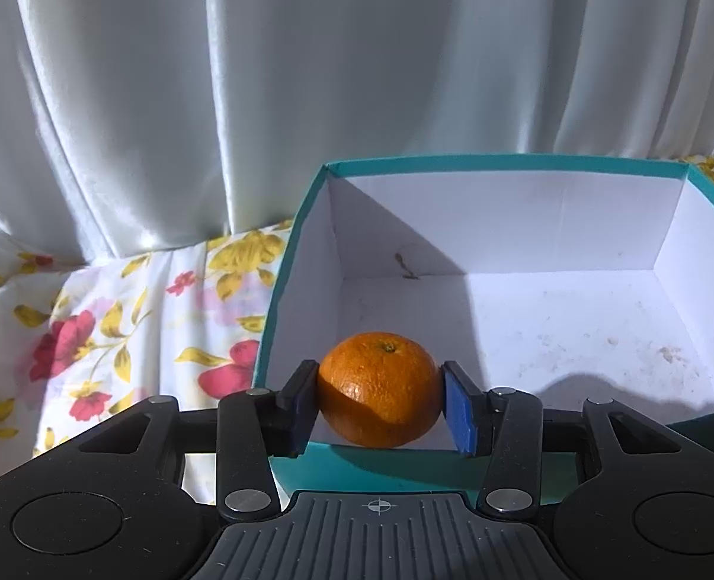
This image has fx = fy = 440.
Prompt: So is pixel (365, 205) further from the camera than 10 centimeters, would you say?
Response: Yes

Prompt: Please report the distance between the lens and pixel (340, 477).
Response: 15.2 centimeters

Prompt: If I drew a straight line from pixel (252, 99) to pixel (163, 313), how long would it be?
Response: 19.1 centimeters

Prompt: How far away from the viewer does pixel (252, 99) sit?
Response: 32.3 centimeters

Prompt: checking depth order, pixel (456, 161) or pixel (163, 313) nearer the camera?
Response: Pixel (456, 161)

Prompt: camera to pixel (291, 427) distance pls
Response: 10.4 centimeters

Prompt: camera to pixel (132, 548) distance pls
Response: 4.8 centimeters

